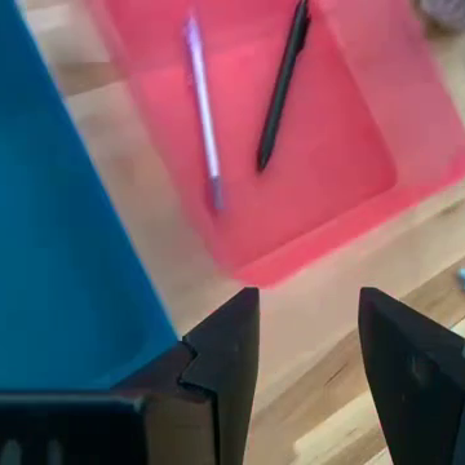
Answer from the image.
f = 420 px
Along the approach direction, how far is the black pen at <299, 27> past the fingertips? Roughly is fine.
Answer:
About 10 inches
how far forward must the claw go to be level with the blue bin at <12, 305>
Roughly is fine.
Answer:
About 4 inches
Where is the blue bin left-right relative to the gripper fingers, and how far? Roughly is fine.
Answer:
Left 6 inches
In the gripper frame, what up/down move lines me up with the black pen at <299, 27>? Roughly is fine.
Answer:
Up 4 inches
